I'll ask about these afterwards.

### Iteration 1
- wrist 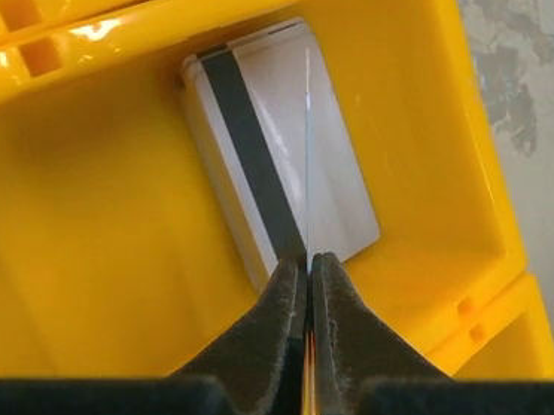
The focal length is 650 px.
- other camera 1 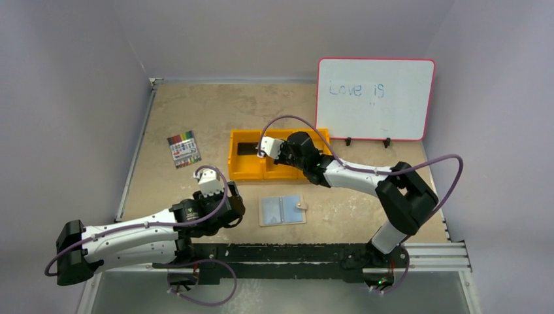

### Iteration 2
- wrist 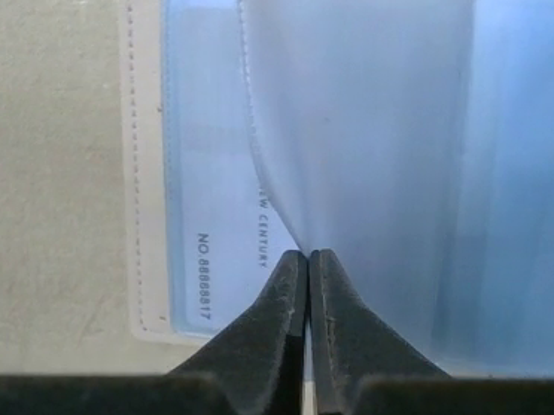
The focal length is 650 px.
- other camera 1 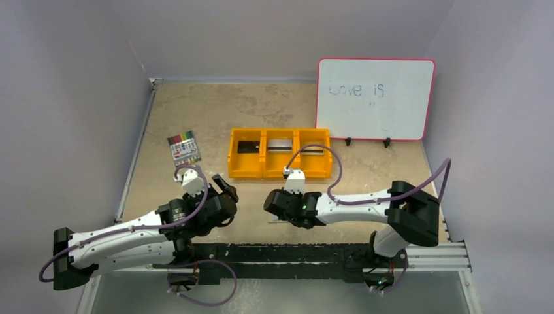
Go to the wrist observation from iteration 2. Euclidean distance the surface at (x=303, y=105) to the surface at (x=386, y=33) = 1 in
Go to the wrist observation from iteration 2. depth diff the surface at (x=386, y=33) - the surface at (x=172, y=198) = -1 in
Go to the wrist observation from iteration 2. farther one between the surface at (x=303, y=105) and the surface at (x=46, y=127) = the surface at (x=46, y=127)
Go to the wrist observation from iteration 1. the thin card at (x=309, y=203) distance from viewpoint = 9 in
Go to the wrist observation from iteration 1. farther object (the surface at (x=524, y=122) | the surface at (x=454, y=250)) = the surface at (x=524, y=122)
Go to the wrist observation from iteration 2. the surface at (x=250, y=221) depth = 7 in
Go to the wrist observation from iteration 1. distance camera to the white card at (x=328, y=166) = 10 in
